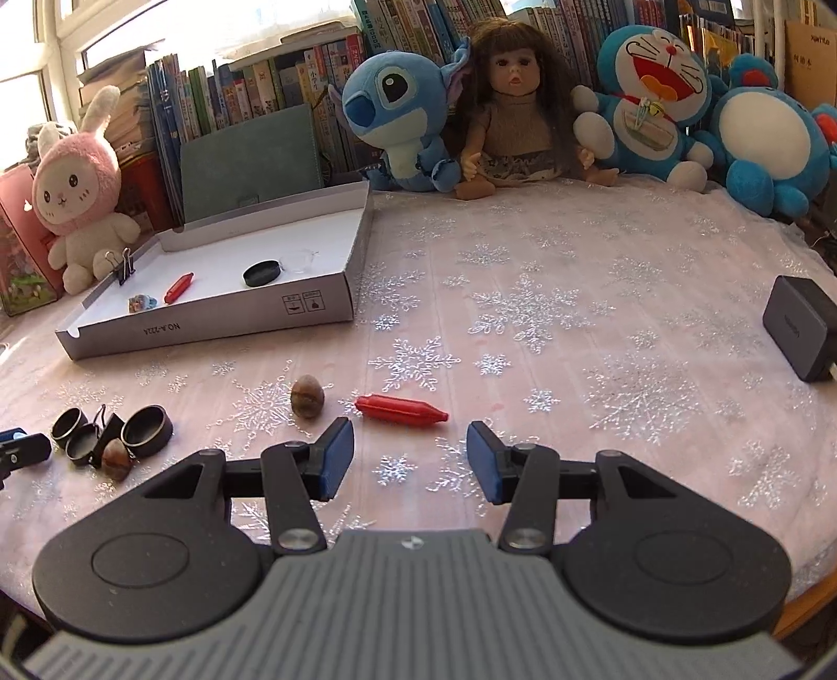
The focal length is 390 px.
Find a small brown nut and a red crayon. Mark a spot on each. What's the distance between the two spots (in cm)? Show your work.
Small brown nut: pixel (306, 393), depth ≈ 19.0 cm
Red crayon: pixel (405, 411), depth ≈ 18.2 cm
Difference in the image plane ≈ 5.1 cm
Depth difference = 19.0 - 18.2 = 0.8 cm
Straight-line distance = √(difference in the image plane² + depth difference²) = √(5.1² + 0.8²) = 5.2 cm
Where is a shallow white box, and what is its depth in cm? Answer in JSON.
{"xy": [315, 232], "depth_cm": 39.5}
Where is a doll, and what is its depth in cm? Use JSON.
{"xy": [516, 104], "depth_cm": 41.5}
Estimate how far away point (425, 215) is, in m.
0.398
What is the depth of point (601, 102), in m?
0.413
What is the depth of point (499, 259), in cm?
30.2
